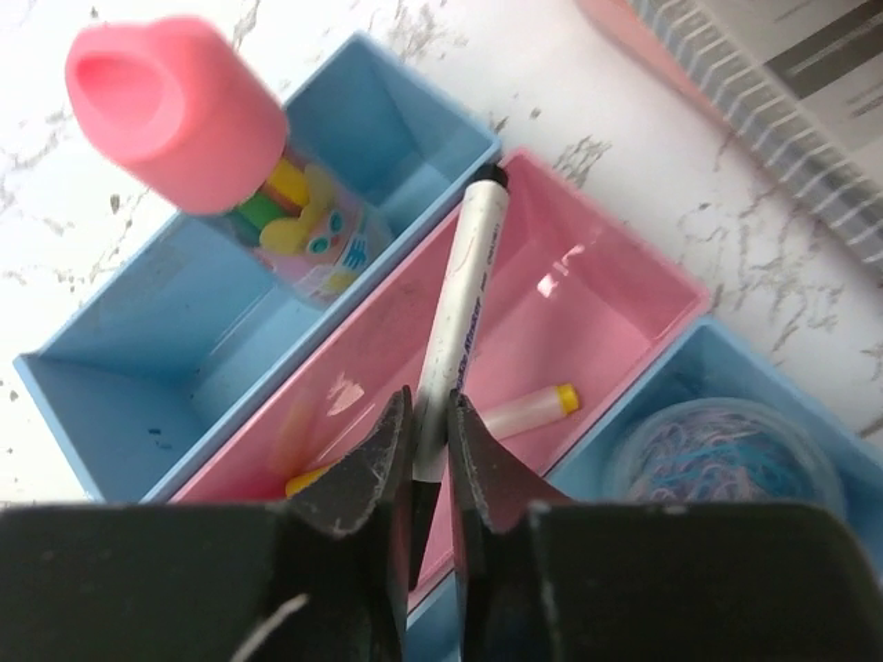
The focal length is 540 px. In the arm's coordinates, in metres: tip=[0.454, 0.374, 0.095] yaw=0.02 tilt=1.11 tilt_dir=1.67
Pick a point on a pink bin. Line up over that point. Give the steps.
Pink bin: at (584, 304)
Spot straight below the gripper: (432, 407)
Gap right in the picture: about 0.051 m
Gap up in the picture: about 0.048 m
Picture right, in the arm's axes = (cos(yaw), sin(yaw)) = (cos(0.02), sin(0.02)) = (1.000, 0.020)
Picture up, in the arm's axes = (-sin(yaw), cos(yaw)) = (-0.020, 1.000)
Move = gap right * picture right + gap up * picture up = 0.051 * (1.000, 0.020) + 0.048 * (-0.020, 1.000) = (0.050, 0.049) m
Target = tip + move = (0.454, 0.374) + (0.050, 0.049) = (0.504, 0.423) m
Length of the move = sqrt(0.050^2 + 0.049^2) = 0.070 m
Lined up before moving (within 0.02 m)? 0.070 >= 0.02, so no
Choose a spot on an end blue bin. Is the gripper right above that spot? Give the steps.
End blue bin: at (173, 355)
Spot straight below the gripper: (432, 407)
Gap right in the picture: about -0.120 m
Gap up in the picture: about 0.029 m
Picture right, in the arm's axes = (cos(yaw), sin(yaw)) = (cos(0.02), sin(0.02)) = (1.000, 0.020)
Picture up, in the arm's axes = (-sin(yaw), cos(yaw)) = (-0.020, 1.000)
Move = gap right * picture right + gap up * picture up = -0.120 * (1.000, 0.020) + 0.029 * (-0.020, 1.000) = (-0.121, 0.027) m
Target = tip + move = (0.454, 0.374) + (-0.121, 0.027) = (0.333, 0.401) m
Length of the move = sqrt((-0.121)^2 + 0.027^2) = 0.124 m
Lined up (within 0.02 m)? 0.124 >= 0.02, so no
